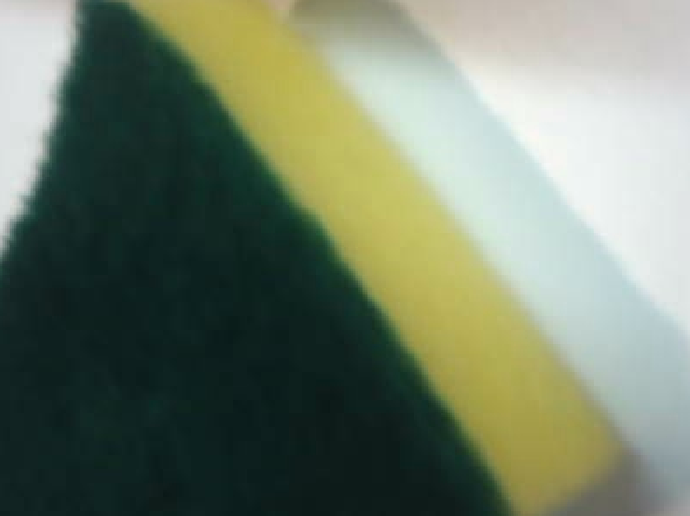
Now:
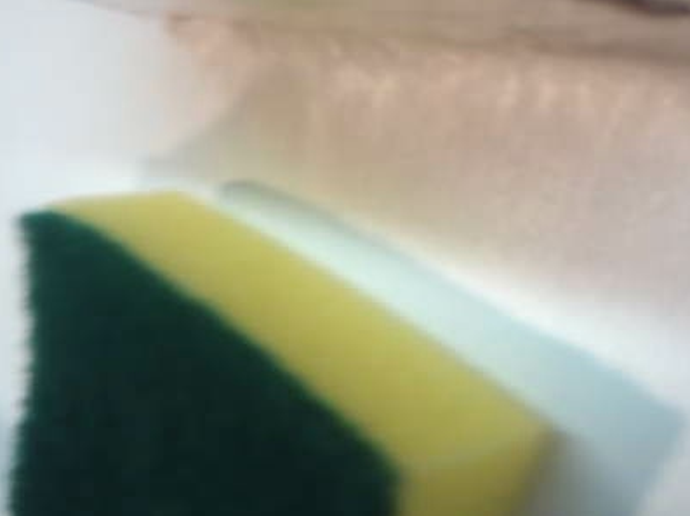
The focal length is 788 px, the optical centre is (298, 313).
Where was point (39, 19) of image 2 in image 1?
out of view
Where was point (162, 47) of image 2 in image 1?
out of view
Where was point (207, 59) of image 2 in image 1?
out of view
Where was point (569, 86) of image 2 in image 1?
out of view
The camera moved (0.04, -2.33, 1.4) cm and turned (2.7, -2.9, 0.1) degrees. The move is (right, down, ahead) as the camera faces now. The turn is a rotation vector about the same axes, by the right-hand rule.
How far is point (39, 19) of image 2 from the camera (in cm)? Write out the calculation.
Match in image 1: out of view, so can't triangulate
Estimated depth ≈ 13.0 cm
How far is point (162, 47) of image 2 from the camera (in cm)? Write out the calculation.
Match in image 1: out of view, so can't triangulate
Estimated depth ≈ 11.0 cm
